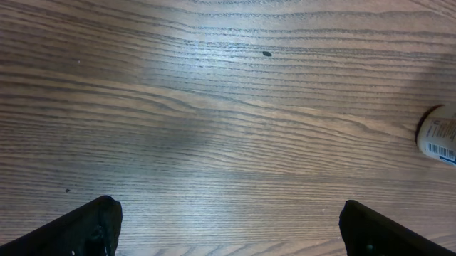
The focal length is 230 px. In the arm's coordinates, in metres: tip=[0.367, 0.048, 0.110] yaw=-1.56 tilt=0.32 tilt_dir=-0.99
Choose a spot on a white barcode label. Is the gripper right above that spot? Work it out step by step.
White barcode label: at (442, 151)
Where the gripper would land: (192, 129)
Offset right in the picture ≈ 0.276 m
Offset up in the picture ≈ -0.036 m
Picture right, in the arm's axes = (cos(yaw), sin(yaw)) = (cos(-1.56), sin(-1.56)) = (0.011, -1.000)
Picture up, in the arm's axes = (-sin(yaw), cos(yaw)) = (1.000, 0.011)
Move = offset right × picture right + offset up × picture up = 0.276 × (0.011, -1.000) + (-0.036) × (1.000, 0.011) = (-0.033, -0.276) m
New position = tip + move = (0.367, 0.048) + (-0.033, -0.276) = (0.334, -0.228) m
Length of the move = √((-0.033)² + (-0.276)²) = 0.278 m
Lined up (within 0.02 m)? 0.278 ≥ 0.02, so no
